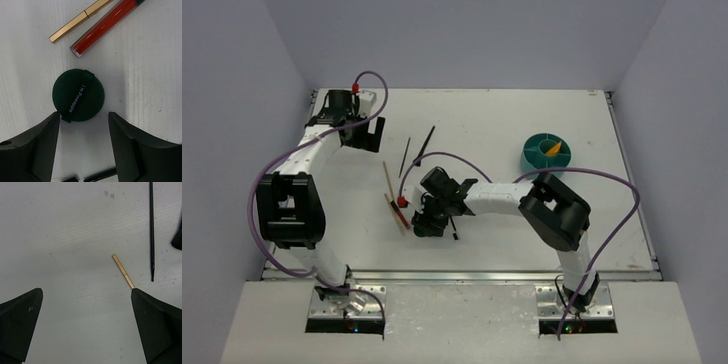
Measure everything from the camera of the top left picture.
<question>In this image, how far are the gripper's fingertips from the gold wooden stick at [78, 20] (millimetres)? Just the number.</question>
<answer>87</answer>
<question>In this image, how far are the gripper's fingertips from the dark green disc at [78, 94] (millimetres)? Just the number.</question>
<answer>25</answer>
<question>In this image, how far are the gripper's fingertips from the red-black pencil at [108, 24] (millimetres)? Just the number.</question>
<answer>86</answer>
